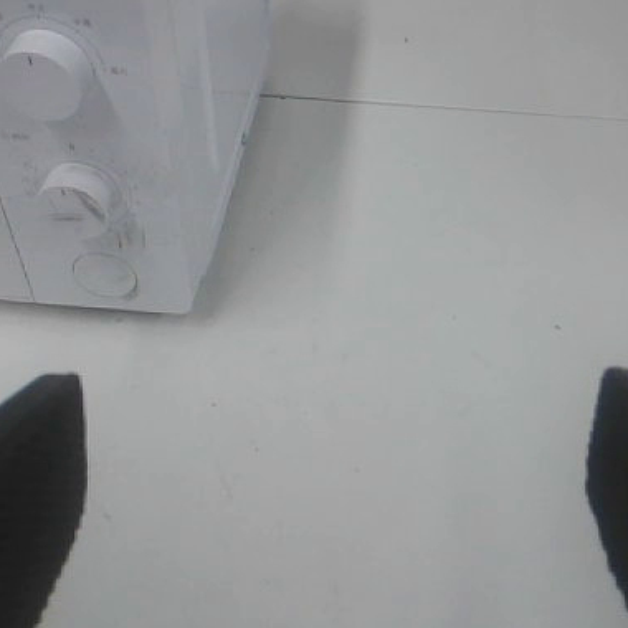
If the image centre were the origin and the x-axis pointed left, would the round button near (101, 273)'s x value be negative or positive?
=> positive
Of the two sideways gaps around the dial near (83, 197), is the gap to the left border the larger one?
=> no
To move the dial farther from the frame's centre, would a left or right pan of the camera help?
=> right
